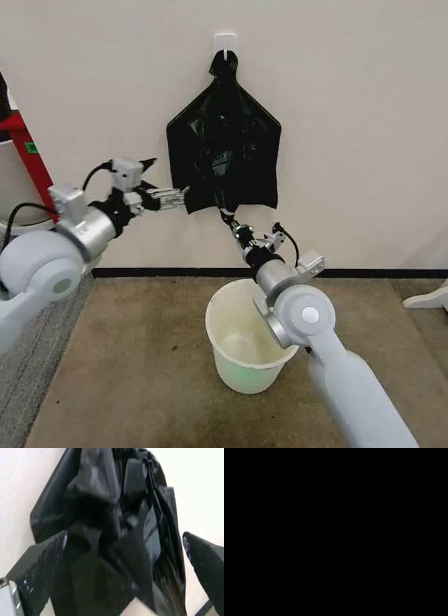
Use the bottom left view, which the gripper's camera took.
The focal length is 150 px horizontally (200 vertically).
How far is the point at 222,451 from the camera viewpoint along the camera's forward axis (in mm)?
600

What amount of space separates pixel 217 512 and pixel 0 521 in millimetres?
809

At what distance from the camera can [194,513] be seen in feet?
1.88

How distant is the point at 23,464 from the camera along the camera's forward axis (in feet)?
0.83

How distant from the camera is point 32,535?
0.28 meters

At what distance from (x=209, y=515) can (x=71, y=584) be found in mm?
636

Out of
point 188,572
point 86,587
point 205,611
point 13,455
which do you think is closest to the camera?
point 13,455

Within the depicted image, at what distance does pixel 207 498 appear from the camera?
0.61 m

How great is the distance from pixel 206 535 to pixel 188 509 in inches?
7.61

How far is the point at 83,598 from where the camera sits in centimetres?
30.8

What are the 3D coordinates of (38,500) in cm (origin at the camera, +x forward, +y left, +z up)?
(25.7, 12.8, 4.2)

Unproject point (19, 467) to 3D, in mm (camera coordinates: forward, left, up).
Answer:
(251, 159, 83)

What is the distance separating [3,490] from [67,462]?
113 millimetres

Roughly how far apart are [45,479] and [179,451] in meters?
0.40

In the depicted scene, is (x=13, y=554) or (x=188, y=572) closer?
(x=13, y=554)

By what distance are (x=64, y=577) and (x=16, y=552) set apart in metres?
0.10

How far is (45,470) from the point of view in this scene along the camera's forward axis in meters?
0.27

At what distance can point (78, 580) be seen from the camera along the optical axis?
11.58 inches

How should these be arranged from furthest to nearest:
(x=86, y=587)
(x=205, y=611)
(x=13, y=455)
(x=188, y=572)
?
(x=205, y=611)
(x=188, y=572)
(x=86, y=587)
(x=13, y=455)

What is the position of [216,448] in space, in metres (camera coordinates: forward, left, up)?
(0.570, -0.407, 0.244)

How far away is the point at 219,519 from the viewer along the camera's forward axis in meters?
0.70

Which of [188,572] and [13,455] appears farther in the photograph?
[188,572]

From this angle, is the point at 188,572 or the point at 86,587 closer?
the point at 86,587
